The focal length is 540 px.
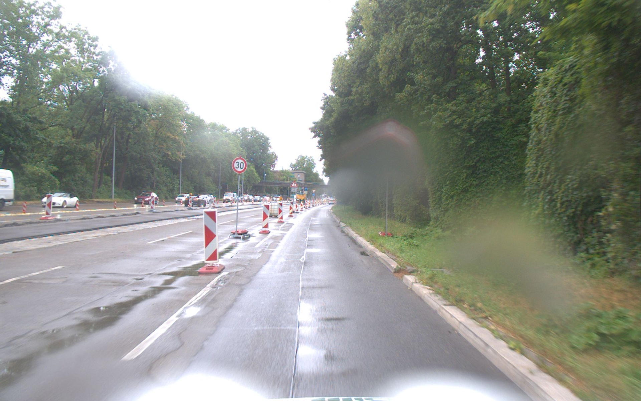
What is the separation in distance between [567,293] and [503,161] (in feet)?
40.4

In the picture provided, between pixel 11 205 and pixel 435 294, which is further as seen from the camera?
pixel 11 205

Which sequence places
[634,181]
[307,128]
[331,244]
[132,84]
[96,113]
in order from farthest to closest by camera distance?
[96,113]
[132,84]
[307,128]
[331,244]
[634,181]

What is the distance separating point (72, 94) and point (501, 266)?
186 feet

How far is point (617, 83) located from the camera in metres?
8.71

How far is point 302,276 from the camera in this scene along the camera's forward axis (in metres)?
10.6

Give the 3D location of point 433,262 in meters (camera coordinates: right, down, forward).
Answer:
(2.44, 1.40, 12.16)

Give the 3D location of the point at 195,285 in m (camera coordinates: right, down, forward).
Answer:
(-2.28, 1.47, 9.38)

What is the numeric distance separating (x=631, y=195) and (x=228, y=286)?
20.7 feet

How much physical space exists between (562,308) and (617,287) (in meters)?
2.53

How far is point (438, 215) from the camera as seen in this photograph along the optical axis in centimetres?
2137

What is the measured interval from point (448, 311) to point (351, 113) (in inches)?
1273

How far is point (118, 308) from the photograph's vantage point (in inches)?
295

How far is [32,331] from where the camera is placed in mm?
6043

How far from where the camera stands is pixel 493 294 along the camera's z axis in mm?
7995

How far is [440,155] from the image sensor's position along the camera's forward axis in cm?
2114

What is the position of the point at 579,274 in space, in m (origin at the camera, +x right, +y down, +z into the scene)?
(4.29, 1.23, 9.10)

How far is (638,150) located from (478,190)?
12596 mm

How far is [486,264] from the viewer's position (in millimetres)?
10176

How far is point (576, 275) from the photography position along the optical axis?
905 centimetres

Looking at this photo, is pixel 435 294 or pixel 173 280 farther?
pixel 173 280

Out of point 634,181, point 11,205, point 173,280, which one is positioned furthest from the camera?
point 11,205
